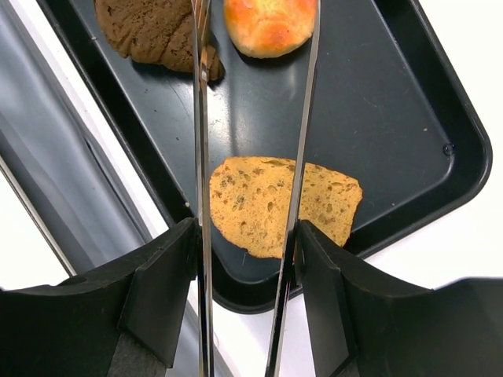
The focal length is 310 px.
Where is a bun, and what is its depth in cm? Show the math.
Position in the image: (264, 27)
Edges: (227, 29), (313, 29)
Apparent size = 313 - 227 = 86 px
Physical size ≈ 6.0 cm
Distance from the camera = focal length · physical size / apparent size = 310 · 6.0 / 86 = 21.6 cm
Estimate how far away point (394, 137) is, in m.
0.249
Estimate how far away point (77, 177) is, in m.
0.238
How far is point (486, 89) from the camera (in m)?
0.245
